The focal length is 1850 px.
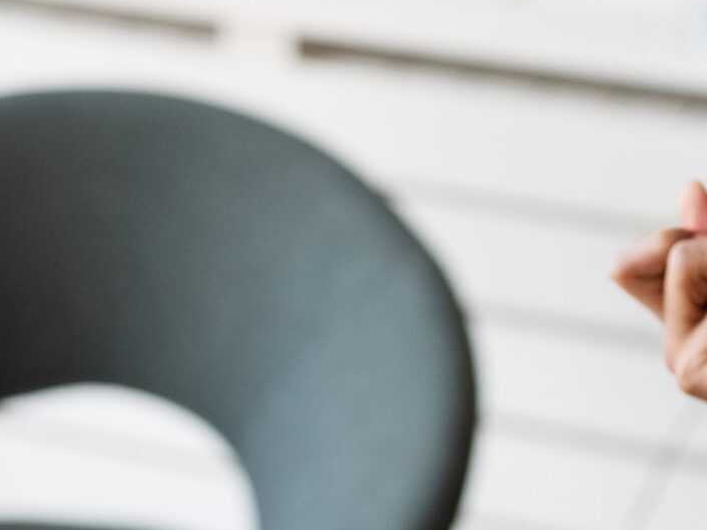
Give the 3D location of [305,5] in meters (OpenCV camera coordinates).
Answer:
(-0.06, -0.32, 2.32)

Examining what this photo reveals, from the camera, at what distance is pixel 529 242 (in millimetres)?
2283

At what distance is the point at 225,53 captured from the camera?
239 centimetres

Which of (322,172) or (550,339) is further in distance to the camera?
(550,339)

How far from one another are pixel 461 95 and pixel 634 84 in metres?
0.21

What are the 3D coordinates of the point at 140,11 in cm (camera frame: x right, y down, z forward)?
(-28, -33, 249)

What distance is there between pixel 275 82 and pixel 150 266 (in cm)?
54

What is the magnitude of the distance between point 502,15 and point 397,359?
29.1 inches

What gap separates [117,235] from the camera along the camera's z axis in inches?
74.9

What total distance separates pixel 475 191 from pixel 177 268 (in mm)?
536

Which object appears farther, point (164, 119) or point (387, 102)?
point (387, 102)

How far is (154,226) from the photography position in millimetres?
1893

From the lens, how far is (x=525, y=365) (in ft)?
7.68

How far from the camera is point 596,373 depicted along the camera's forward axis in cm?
230

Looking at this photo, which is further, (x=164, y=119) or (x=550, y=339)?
(x=550, y=339)

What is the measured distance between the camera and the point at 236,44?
238 centimetres

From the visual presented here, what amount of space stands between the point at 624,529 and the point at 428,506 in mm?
817

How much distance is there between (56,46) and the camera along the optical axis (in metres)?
2.49

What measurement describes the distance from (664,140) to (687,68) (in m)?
0.10

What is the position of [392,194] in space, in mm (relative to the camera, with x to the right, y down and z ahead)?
(51, -89, 2363)

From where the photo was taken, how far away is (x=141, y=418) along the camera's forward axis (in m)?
2.63
